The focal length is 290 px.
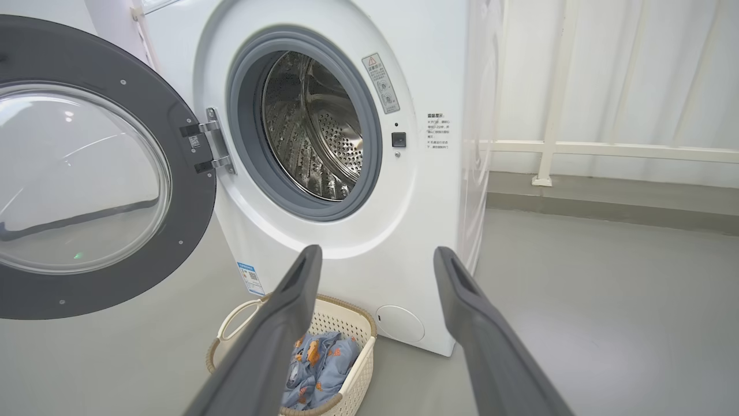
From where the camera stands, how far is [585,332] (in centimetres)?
60.4

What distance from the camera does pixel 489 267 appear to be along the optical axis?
2.714ft

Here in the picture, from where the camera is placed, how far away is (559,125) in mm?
1050

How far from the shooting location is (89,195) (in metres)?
0.438

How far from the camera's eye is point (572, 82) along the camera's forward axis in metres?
0.979

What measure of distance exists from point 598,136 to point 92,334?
170.3 centimetres

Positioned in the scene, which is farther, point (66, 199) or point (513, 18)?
point (513, 18)

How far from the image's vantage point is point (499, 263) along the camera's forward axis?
843 mm

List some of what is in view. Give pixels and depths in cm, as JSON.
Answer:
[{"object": "washing machine door", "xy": [80, 178], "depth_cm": 42.7}]

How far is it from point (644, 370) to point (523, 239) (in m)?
0.469

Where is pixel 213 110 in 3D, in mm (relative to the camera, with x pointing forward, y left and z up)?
(551, 296, 184)

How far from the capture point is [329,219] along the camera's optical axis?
56.9 centimetres

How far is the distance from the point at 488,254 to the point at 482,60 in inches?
24.73

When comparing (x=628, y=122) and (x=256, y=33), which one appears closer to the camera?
(x=256, y=33)

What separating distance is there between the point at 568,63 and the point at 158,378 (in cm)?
144.4

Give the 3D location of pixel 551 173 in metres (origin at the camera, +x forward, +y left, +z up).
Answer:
(1.168, -0.755, 0.133)

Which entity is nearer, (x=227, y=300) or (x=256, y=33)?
(x=256, y=33)

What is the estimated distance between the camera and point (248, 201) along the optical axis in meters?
0.643
